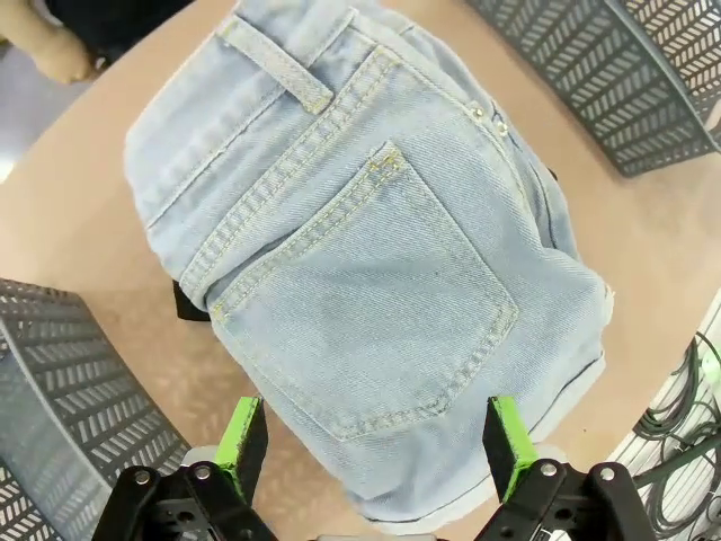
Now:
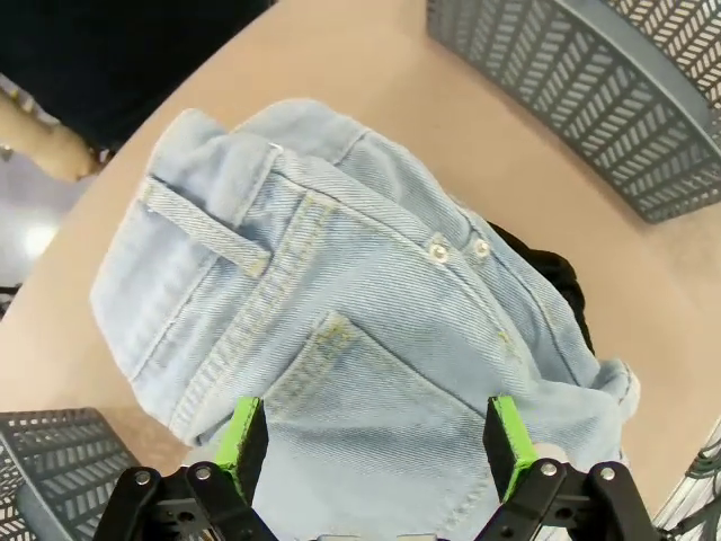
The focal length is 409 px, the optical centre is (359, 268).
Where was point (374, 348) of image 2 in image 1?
[417, 182]
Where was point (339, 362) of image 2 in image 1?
[384, 193]
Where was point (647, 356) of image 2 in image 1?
[613, 292]
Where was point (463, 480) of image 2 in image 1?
[472, 333]
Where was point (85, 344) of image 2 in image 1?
[74, 226]
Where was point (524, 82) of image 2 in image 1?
[527, 35]
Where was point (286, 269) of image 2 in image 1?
[346, 108]
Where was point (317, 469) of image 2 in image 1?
[337, 315]
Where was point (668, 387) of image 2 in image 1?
[631, 325]
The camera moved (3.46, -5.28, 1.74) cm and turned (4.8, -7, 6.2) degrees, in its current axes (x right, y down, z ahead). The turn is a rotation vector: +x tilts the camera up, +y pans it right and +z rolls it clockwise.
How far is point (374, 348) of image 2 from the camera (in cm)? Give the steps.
In image 1: (417, 182)
Lens distortion: small
Corrected for the turn = (417, 182) rotated by (-4.8, 7, -6.2) degrees = (460, 207)
Shift in y = 207 - 348 = -141 px
Pixels from centre = 207 - 268 = -61 px
Depth = (focal length * move down - pixels from centre * move ahead) / shift = (409 * (-5.28) - (-61) * 1.74) / (-141) = (-2159.52 - (-106.14)) / (-141) = -2053.38 / (-141) = 14.6 cm
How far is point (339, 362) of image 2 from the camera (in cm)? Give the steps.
In image 1: (384, 193)
Lens distortion: small
Corrected for the turn = (384, 193) rotated by (-4.8, 7, -6.2) degrees = (428, 222)
Shift in y = 222 - 362 = -140 px
Pixels from centre = 222 - 268 = -46 px
Depth = (focal length * move down - pixels from centre * move ahead) / shift = (409 * (-5.28) - (-46) * 1.74) / (-140) = (-2159.52 - (-80.04)) / (-140) = -2079.48 / (-140) = 14.9 cm
